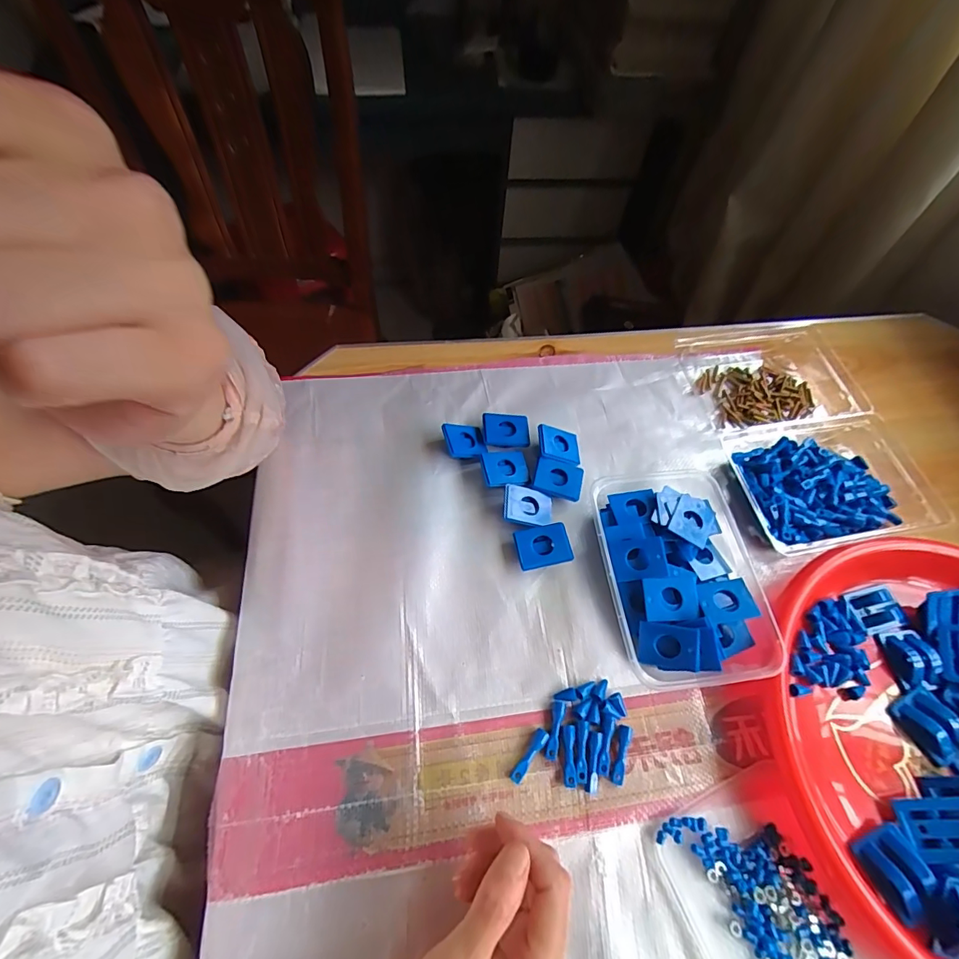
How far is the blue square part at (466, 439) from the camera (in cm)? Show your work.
Edges: (444, 441), (484, 441)
Actual size ≈ 3.6 cm
Apparent size = 484 - 444 = 40 px
Focal length ≈ 460 px
Distance = focal length * actual size / apparent size = 460 * 3.6 / 40 = 41.4 cm
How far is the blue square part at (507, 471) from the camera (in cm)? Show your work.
Edges: (482, 469), (528, 469)
Actual size ≈ 4.2 cm
Apparent size = 528 - 482 = 46 px
Distance = focal length * actual size / apparent size = 460 * 4.2 / 46 = 42.0 cm
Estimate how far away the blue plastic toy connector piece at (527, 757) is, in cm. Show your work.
Edges: (545, 729), (514, 784)
Actual size ≈ 4.4 cm
Apparent size = sqrt((545 - 514)^2 + (784 - 729)^2) = 63 px
Distance = focal length * actual size / apparent size = 460 * 4.4 / 63 = 32.1 cm
